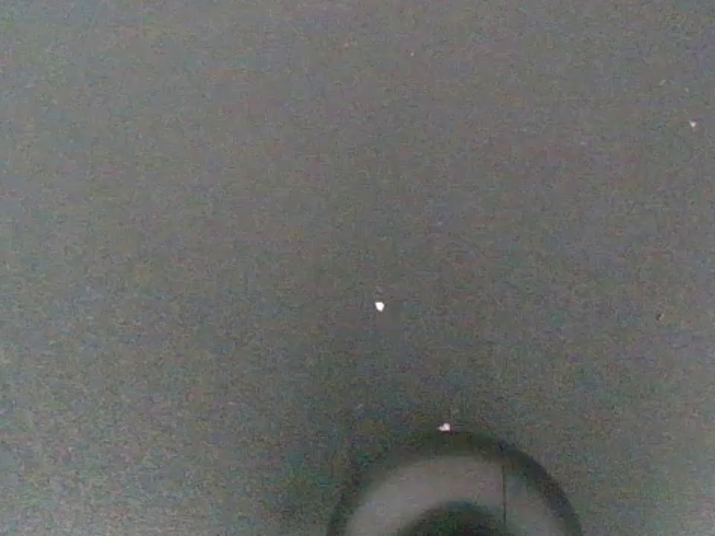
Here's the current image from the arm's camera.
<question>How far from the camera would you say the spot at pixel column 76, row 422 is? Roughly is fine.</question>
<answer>12 centimeters</answer>
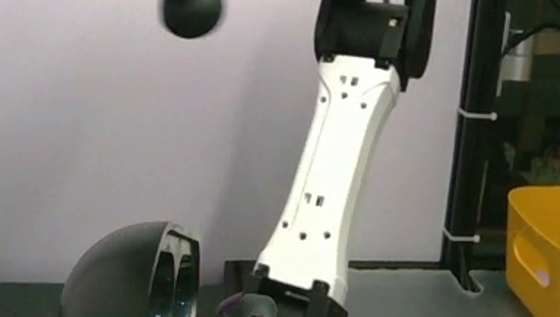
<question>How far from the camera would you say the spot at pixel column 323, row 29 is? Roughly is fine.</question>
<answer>53 centimeters</answer>
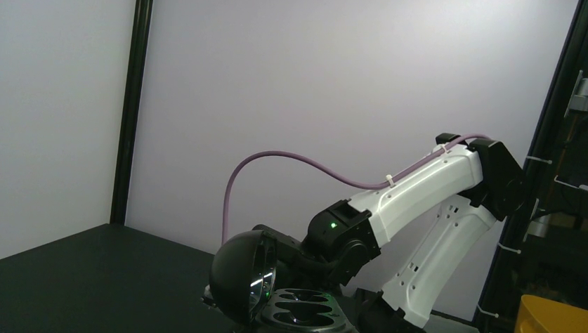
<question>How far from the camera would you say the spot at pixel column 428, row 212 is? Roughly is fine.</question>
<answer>72 centimeters</answer>
